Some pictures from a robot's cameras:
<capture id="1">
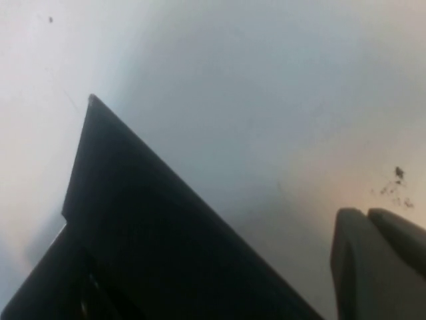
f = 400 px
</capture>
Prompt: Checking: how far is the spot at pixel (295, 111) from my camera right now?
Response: 0.172m

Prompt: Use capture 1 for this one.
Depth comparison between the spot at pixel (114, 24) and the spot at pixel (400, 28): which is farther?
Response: the spot at pixel (114, 24)

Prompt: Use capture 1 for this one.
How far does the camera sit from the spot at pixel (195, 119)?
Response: 0.189m

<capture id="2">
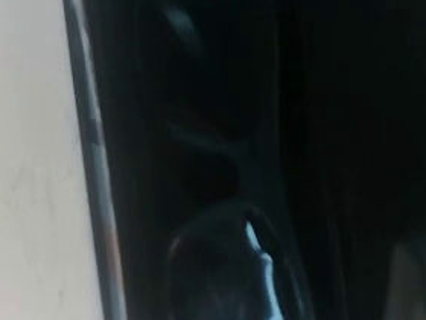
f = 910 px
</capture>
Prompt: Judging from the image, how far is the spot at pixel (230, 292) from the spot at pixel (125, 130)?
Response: 0.053m

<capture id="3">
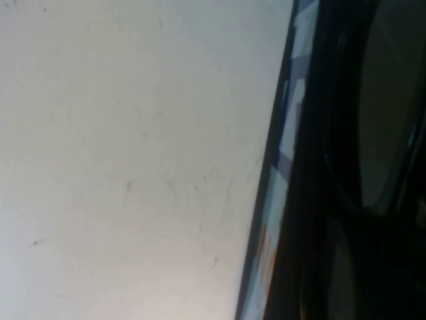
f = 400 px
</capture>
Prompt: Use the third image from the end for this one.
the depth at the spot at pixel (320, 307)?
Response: 0.169m

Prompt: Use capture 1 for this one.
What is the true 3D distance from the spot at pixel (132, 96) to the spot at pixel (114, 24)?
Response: 0.039m

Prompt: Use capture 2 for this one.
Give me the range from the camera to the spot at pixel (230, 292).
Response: 0.254m

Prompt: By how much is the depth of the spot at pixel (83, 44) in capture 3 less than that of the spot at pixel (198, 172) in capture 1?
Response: 0.038m

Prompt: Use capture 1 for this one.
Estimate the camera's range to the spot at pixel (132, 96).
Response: 0.204m

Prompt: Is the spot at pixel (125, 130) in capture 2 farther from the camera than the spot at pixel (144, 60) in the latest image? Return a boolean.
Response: true

